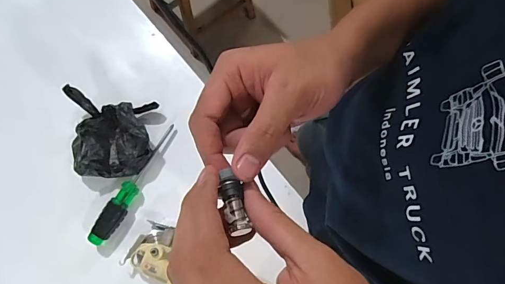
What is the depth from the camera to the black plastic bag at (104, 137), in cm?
62.2
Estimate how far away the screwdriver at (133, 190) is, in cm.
61.4
